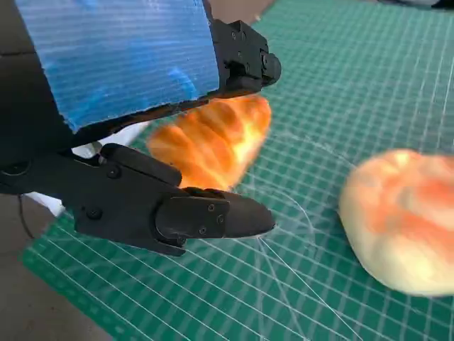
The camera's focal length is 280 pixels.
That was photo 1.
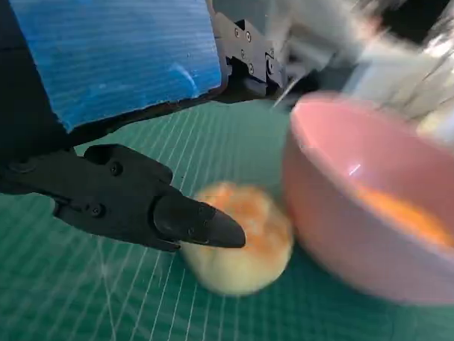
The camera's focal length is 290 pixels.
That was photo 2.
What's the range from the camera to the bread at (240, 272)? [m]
0.171
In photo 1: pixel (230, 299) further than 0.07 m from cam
Yes.
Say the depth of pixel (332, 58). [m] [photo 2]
1.144
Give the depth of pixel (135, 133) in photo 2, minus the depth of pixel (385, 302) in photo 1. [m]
0.154
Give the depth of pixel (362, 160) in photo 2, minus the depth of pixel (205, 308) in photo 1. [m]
0.153
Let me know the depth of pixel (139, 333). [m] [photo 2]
0.158
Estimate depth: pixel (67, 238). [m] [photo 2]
0.187
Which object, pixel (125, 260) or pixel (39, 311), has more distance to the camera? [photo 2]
pixel (125, 260)
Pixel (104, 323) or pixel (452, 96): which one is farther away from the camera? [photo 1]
pixel (452, 96)
